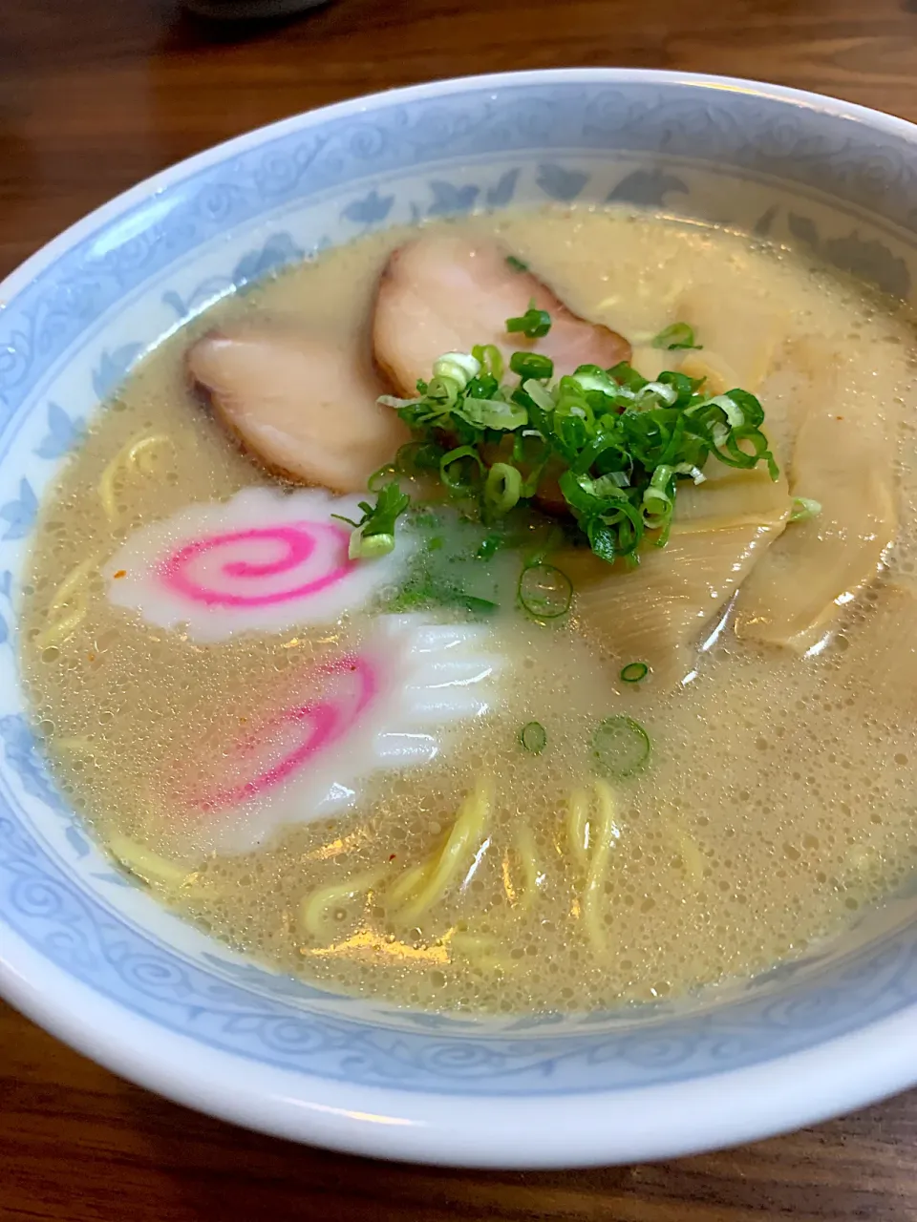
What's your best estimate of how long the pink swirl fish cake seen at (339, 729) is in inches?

It comes to about 2.0 inches.

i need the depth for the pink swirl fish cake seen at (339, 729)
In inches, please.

Maybe 8.1 inches.

